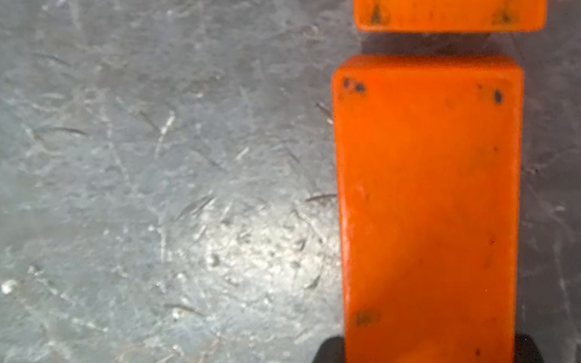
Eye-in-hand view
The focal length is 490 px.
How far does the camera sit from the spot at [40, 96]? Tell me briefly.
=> It's about 11.8 centimeters away.
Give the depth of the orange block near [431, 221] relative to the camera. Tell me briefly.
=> Roughly 7.8 centimeters.
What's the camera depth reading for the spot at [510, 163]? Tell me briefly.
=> Estimated at 7.1 centimeters.
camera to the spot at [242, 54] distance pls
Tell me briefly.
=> It's 9.8 centimeters away.
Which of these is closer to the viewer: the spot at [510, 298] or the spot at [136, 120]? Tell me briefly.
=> The spot at [510, 298] is closest.
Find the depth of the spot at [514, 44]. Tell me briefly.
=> Its depth is about 7.8 centimeters.
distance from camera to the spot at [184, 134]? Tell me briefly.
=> That's 10.9 centimeters.
